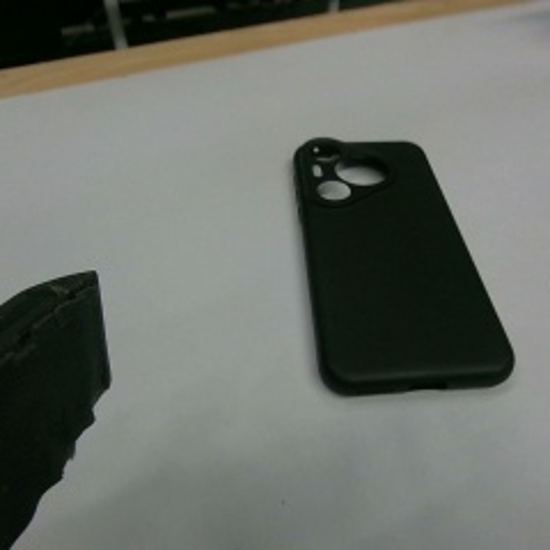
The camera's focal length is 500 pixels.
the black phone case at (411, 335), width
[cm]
7.6 centimeters
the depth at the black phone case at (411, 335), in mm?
200 millimeters
